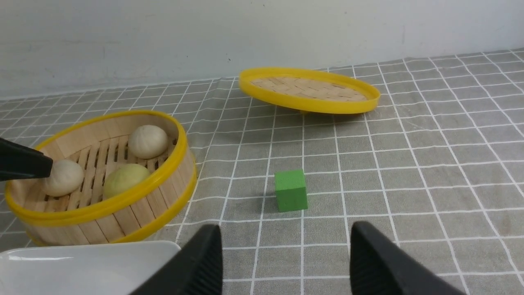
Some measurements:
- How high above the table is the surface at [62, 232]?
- Roughly 1.7 in
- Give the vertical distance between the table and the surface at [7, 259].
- Roughly 1.0 in
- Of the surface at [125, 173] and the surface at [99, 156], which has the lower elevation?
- The surface at [99, 156]
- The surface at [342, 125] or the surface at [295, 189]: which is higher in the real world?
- The surface at [295, 189]
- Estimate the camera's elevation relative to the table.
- Roughly 12.1 in
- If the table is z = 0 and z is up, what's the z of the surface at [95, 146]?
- Roughly 1.1 in
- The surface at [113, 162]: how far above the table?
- Roughly 1.1 in
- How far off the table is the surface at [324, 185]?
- Roughly 0.0 in
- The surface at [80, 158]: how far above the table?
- Roughly 1.1 in
